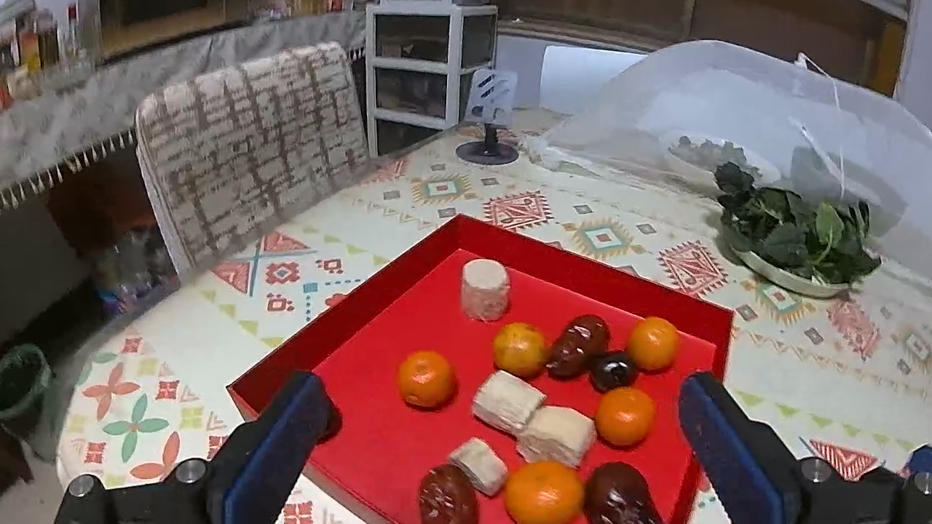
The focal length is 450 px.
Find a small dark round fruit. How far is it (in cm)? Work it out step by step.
Pixel: (612, 371)
Endpoints: (589, 377), (634, 364)
Span in pixels = sqrt((634 - 589)**2 + (377 - 364)**2) = 47 px
Real span ~ 2.8 cm
Distance = focal length * real span / span in pixels = 450 * 2.8 / 47 = 26.8 cm
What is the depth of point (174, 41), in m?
0.855
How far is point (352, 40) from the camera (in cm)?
140.8
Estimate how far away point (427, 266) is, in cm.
34.5
